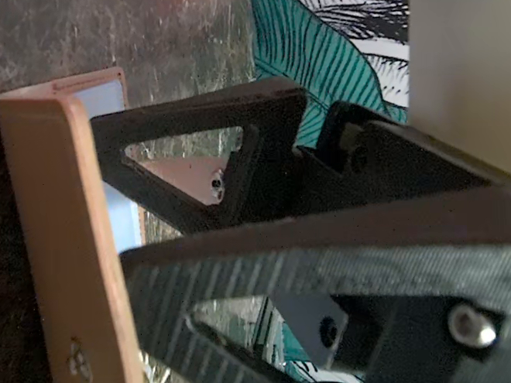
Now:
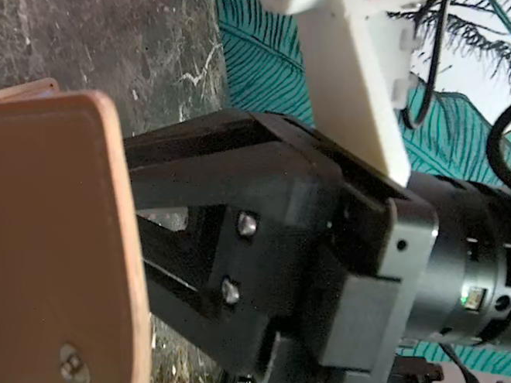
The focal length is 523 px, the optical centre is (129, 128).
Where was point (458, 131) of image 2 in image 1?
hidden
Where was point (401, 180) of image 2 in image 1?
moved
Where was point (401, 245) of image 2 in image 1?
moved
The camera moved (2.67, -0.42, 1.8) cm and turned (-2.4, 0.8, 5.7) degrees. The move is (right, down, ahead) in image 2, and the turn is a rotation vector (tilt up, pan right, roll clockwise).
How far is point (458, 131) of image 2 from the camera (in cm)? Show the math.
In image 1: hidden, so can't triangulate
Estimated depth ~ 61.9 cm
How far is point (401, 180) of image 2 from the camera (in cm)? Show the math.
In image 1: it moved, so can't triangulate
Estimated depth ~ 15.7 cm
